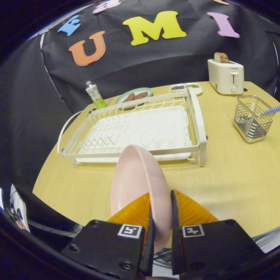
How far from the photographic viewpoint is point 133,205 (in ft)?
0.354

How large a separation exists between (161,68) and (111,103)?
1.314 feet

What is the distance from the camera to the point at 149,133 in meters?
0.366

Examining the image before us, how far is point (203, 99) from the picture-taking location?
1.430 feet

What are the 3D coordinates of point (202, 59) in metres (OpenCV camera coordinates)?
(0.338, -0.568, 0.525)

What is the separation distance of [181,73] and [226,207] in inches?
31.35

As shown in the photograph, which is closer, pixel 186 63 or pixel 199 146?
pixel 199 146

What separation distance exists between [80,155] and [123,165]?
139 mm

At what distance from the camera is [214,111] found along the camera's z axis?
357 millimetres

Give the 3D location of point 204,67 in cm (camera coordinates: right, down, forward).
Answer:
(35.9, -52.1, 56.1)

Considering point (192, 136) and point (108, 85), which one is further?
point (108, 85)

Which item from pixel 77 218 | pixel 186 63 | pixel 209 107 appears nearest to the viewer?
pixel 77 218

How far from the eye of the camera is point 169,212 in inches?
3.56

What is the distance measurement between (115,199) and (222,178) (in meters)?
0.221

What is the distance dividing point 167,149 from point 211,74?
0.541 metres

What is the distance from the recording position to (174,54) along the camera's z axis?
1.836ft

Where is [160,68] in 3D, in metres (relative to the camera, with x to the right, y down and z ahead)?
(0.101, -0.513, 0.655)

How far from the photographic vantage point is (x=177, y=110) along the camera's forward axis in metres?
0.412

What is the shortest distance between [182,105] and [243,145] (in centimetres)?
27.6

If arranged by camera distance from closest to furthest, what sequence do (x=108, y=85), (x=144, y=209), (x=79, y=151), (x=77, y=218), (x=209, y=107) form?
1. (x=144, y=209)
2. (x=77, y=218)
3. (x=209, y=107)
4. (x=79, y=151)
5. (x=108, y=85)

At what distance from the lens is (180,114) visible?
0.391 meters

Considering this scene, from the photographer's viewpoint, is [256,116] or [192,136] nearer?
[256,116]

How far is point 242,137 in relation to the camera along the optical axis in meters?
0.244
